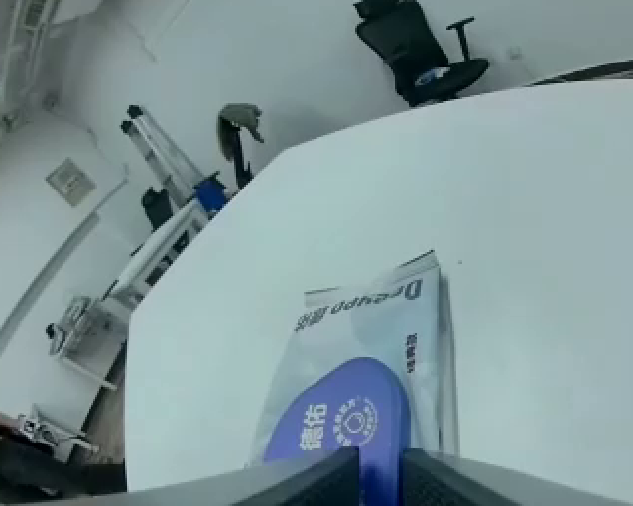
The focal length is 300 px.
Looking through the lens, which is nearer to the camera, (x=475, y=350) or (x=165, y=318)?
(x=475, y=350)

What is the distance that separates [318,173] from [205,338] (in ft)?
1.04

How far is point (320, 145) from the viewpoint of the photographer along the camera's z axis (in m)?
0.67

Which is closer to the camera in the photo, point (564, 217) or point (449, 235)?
point (564, 217)

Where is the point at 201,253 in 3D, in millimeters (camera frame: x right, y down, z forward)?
(-238, -3, 625)

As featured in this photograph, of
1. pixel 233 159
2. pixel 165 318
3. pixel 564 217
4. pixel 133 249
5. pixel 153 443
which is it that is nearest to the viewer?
pixel 564 217

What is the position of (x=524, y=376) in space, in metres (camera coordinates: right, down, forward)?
(0.090, 0.052, 0.102)

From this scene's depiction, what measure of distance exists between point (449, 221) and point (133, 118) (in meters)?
3.87

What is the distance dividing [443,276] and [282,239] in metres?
0.25

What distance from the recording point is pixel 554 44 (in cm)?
157.5

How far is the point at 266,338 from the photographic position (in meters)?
0.25

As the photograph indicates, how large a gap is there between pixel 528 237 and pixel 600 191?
0.211 feet

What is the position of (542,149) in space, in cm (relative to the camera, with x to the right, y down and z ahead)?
(18.7, -9.7, 20.7)

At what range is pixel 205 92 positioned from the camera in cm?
286.1

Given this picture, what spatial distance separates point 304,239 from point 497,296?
0.24 m

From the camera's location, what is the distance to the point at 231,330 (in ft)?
0.99

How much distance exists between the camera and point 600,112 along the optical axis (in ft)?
0.64

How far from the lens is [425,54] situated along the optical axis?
1.90m

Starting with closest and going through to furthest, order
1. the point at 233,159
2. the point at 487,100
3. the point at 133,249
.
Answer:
the point at 487,100 < the point at 233,159 < the point at 133,249

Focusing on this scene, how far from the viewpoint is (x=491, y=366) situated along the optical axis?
116 millimetres

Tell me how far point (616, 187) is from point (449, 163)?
0.523 ft

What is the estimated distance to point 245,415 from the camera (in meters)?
0.20

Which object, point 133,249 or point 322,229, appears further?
point 133,249
